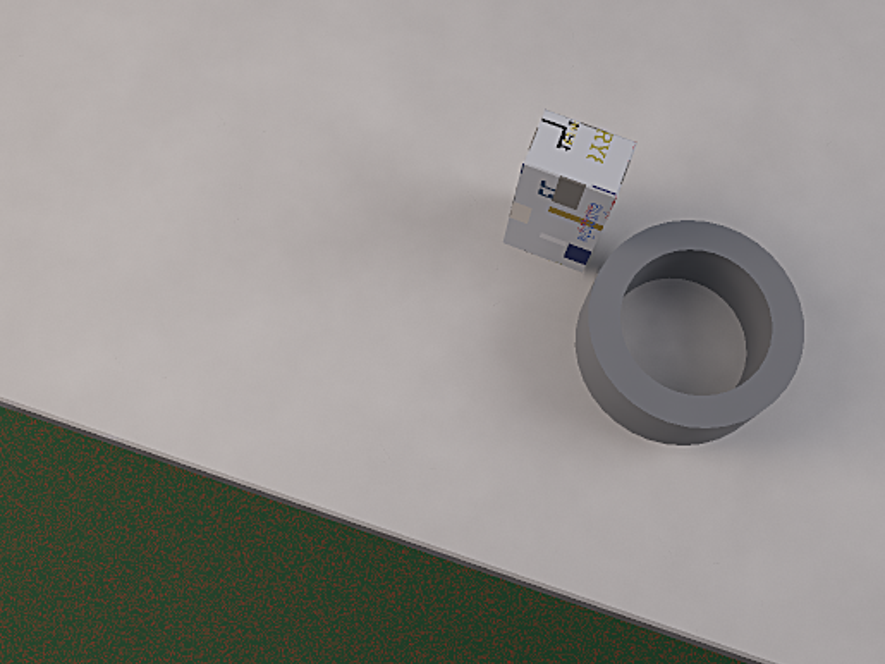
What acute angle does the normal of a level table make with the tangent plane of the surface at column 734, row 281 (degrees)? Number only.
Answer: 0
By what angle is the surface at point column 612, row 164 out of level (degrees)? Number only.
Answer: 0
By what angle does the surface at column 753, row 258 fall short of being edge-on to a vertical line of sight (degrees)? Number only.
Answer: 90
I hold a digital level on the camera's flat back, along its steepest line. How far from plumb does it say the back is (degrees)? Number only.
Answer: 75
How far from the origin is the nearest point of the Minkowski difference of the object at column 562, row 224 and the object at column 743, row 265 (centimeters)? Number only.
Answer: 0.9
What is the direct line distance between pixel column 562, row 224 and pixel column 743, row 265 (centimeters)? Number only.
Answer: 9.5
